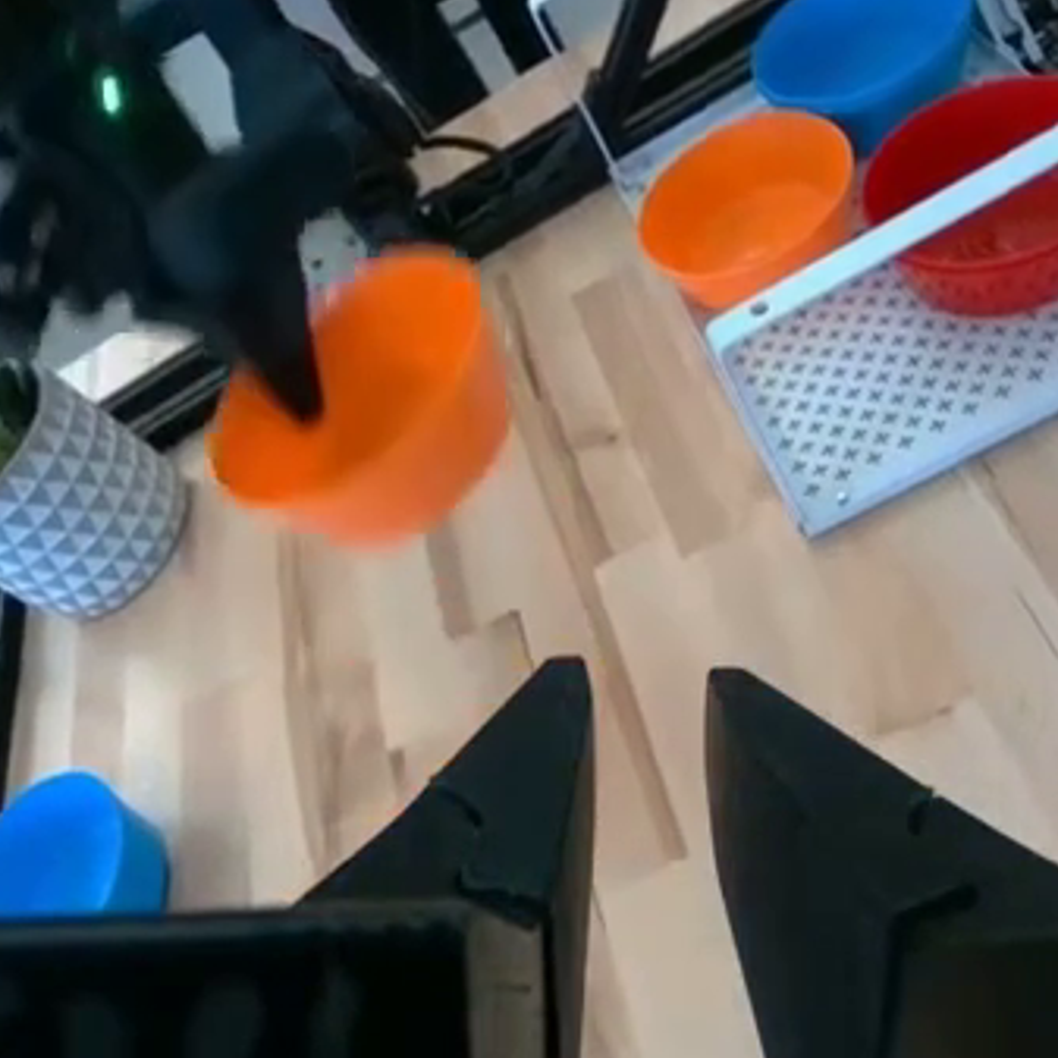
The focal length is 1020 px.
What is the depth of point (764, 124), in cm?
56.3
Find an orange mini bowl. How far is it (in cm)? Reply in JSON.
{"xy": [362, 475], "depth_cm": 38.4}
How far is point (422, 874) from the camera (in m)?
0.063
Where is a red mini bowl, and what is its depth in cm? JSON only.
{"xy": [977, 287], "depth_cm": 45.3}
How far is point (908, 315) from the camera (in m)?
0.505
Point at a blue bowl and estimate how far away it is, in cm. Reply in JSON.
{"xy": [64, 861], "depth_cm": 55.9}
